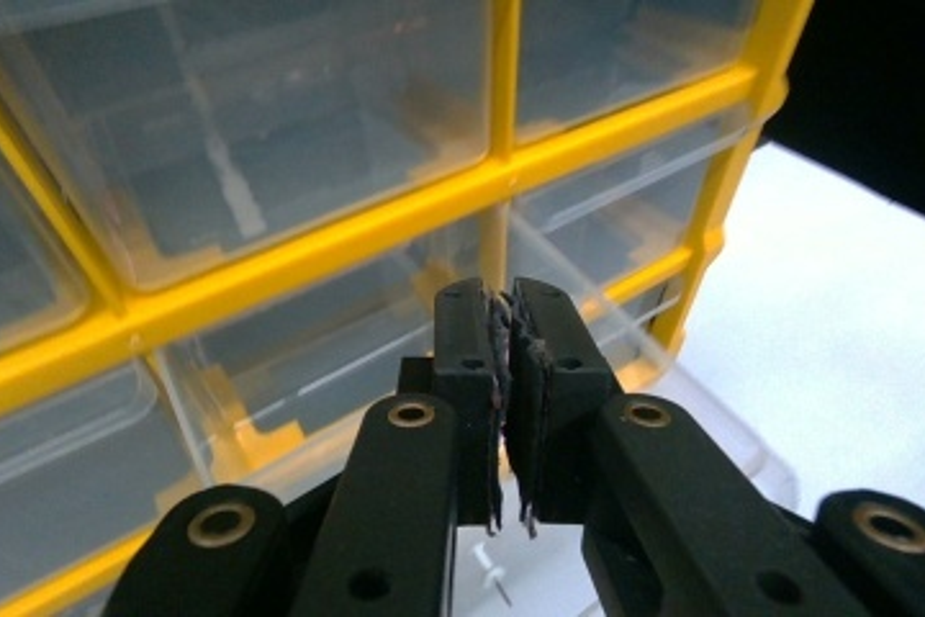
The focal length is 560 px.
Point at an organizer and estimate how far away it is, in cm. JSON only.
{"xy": [229, 119], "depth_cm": 13.3}
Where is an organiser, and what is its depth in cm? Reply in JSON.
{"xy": [52, 482], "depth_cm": 16.8}
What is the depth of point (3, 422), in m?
0.14
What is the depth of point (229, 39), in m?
0.12
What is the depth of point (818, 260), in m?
0.45
